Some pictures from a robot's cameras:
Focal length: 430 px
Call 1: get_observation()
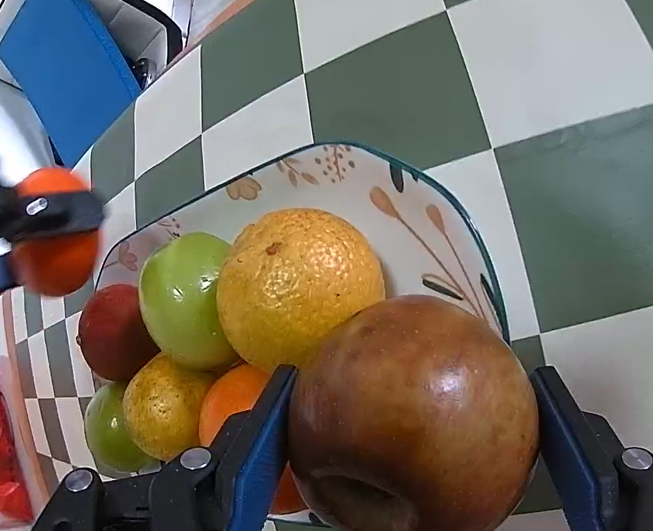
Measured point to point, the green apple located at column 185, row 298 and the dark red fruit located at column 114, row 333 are 3 inches apart.
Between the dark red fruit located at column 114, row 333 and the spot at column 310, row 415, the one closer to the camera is the spot at column 310, row 415.
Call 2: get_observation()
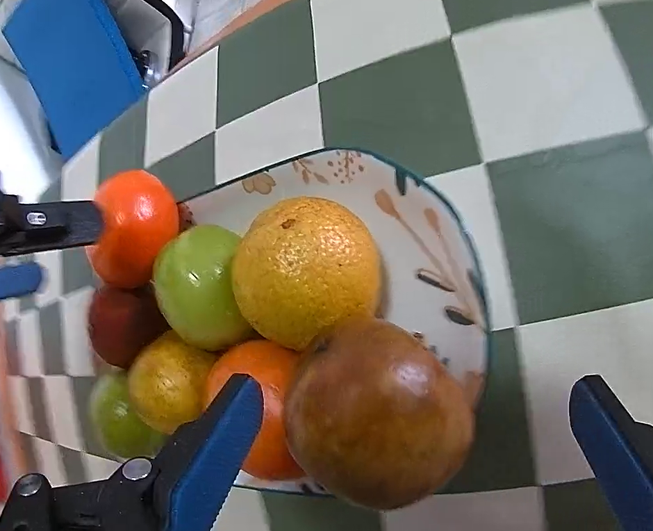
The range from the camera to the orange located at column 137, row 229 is 8 inches.
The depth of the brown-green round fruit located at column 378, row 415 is 5 inches.
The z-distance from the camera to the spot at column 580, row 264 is 6 inches.
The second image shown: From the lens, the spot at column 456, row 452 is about 5 inches away.
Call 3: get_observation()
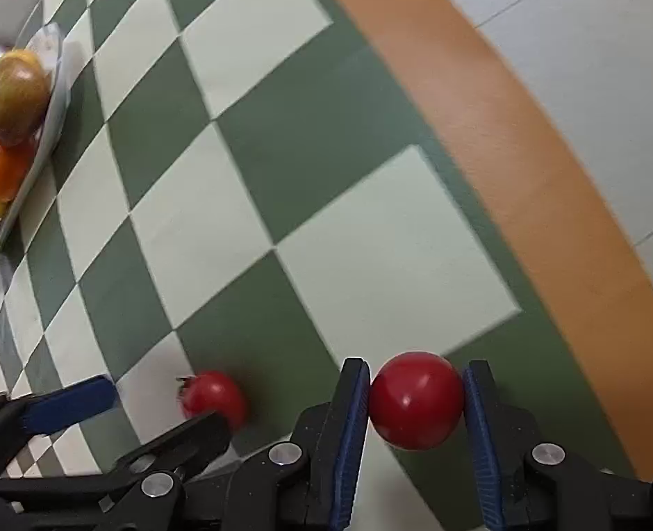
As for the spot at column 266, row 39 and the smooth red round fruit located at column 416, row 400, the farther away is the spot at column 266, row 39.
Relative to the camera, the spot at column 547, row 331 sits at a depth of 5 inches.
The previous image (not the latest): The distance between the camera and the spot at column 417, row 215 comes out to 7 inches.
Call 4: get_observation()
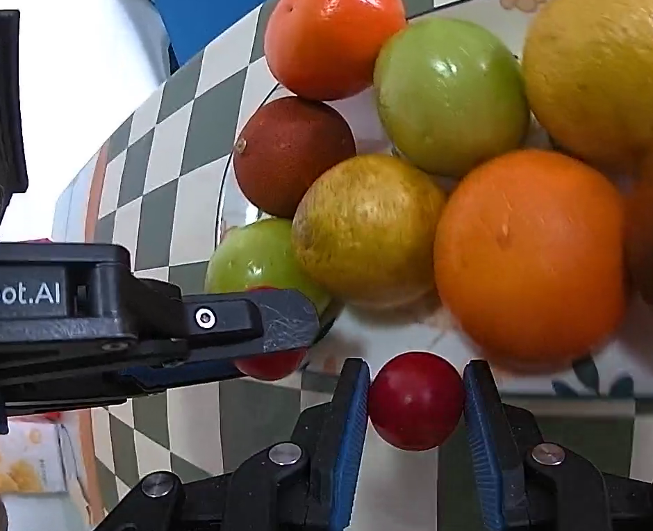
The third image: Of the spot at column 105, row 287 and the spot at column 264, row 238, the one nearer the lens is the spot at column 264, row 238.
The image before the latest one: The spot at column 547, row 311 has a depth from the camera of 5 inches.
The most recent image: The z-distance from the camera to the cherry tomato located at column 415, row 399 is 4 inches.
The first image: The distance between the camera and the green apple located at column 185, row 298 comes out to 7 inches.
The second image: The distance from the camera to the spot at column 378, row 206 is 8 inches.
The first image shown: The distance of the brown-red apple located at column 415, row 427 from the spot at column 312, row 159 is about 5 inches.
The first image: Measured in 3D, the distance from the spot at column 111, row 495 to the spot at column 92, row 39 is 36 inches.
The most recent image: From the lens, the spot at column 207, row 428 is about 11 inches away.
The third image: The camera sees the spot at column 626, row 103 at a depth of 27 inches.
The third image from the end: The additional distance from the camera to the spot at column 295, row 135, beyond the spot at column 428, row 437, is 5 inches.
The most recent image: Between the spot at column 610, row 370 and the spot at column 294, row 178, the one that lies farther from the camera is the spot at column 294, row 178.
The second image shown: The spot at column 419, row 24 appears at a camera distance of 8 inches.
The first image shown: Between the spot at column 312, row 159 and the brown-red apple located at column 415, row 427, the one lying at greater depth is the spot at column 312, row 159.
